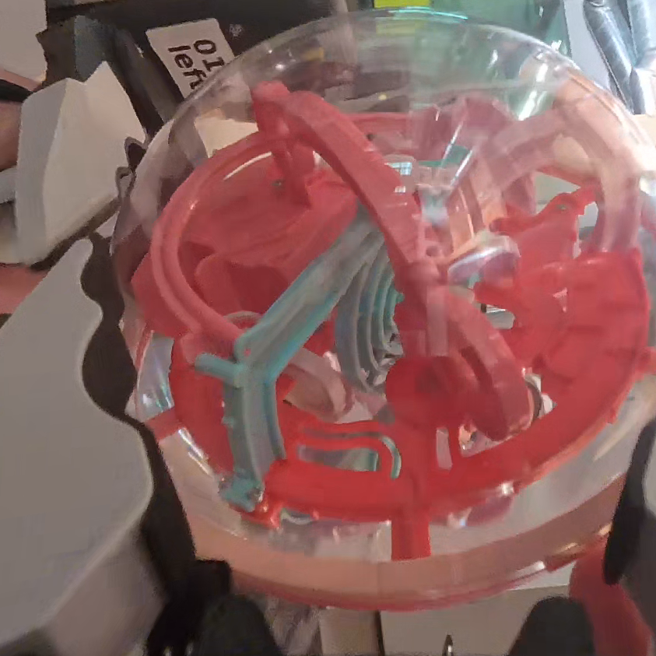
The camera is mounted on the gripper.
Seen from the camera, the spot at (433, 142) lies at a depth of 0.136 meters.
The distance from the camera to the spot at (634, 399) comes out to 0.122 meters.
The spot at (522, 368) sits 0.125 meters from the camera.
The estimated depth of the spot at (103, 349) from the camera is 0.100 meters.
